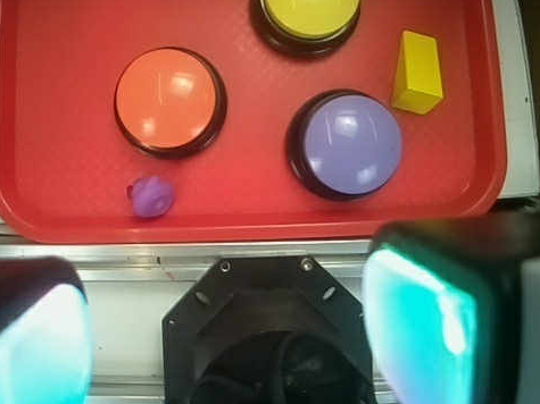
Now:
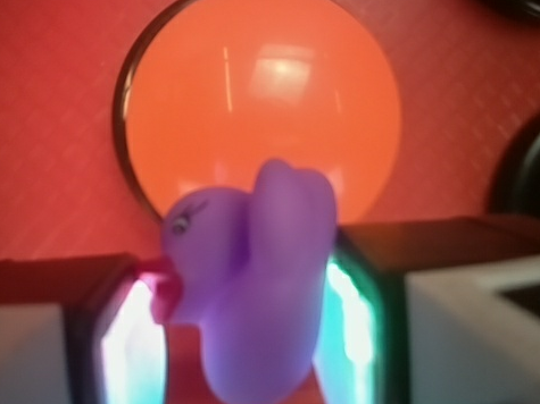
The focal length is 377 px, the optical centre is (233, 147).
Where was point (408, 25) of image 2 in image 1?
[252, 67]
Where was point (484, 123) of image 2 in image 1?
[290, 111]
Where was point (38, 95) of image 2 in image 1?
[93, 91]
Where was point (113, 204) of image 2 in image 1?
[119, 138]
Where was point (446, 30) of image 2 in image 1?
[270, 69]
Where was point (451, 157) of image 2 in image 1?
[274, 126]
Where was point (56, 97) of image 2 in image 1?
[100, 92]
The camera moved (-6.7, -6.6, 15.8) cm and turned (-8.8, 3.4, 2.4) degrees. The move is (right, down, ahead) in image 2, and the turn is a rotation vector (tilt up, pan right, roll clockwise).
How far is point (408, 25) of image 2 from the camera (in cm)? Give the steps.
Same point in image 1: (252, 67)
Lens distortion: small
Corrected for the turn = (252, 67) rotated by (8.8, -3.4, -2.4) degrees = (225, 4)
Disparity in x = 225 - 408 = -183 px
Pixels from centre = 225 - 233 = -8 px
Depth = (focal length * move right - pixels from centre * move ahead) / disparity = (377 * (-6.7) - (-8) * 15.8) / (-183) = (-2525.9 - (-126.4)) / (-183) = -2399.5 / (-183) = 13.1 cm
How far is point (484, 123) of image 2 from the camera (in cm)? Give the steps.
Same point in image 1: (290, 111)
Lens distortion: too large to triangulate
Depth by eye ≈ 13.4 cm
